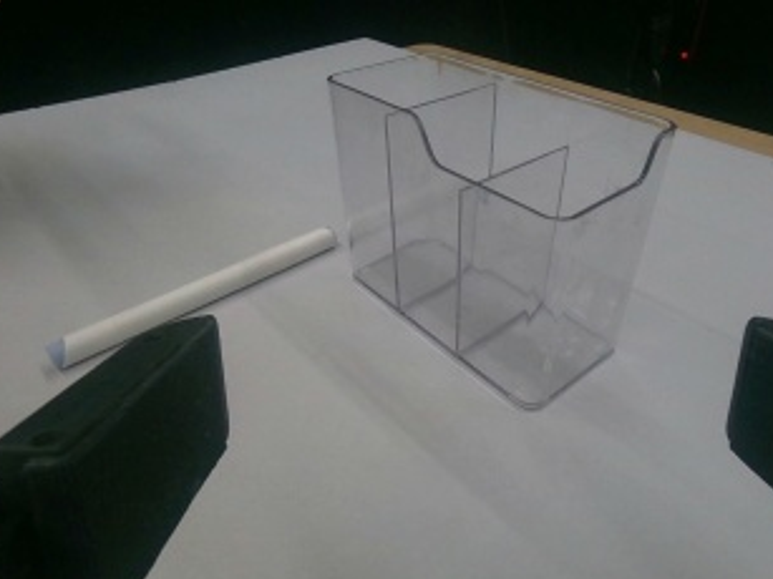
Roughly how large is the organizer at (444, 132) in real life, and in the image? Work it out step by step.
True span ≈ 12.8 cm
Edge pixels: (343, 192), (633, 274)
Apparent span = √((633 - 343)² + (274 - 192)²) = 301 px
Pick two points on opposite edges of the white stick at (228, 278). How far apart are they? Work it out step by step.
True span ≈ 14.3 cm
Edge pixels: (51, 358), (331, 233)
Apparent span = √((331 - 51)² + (358 - 233)²) = 307 px
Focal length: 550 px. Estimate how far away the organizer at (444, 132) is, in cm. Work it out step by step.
Depth = focal length × true span / apparent span = 550 × 12.8 / 301 = 23.4 cm
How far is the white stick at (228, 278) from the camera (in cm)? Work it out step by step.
Depth = focal length × true span / apparent span = 550 × 14.3 / 307 = 25.6 cm
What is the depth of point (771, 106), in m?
1.666
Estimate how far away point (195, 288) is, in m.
0.263
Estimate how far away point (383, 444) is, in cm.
20.2
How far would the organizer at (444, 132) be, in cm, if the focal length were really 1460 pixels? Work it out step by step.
Depth = focal length × true span / apparent span = 1460 × 12.8 / 301 = 62.1 cm
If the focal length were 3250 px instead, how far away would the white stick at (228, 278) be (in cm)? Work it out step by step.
Depth = focal length × true span / apparent span = 3250 × 14.3 / 307 = 151.4 cm
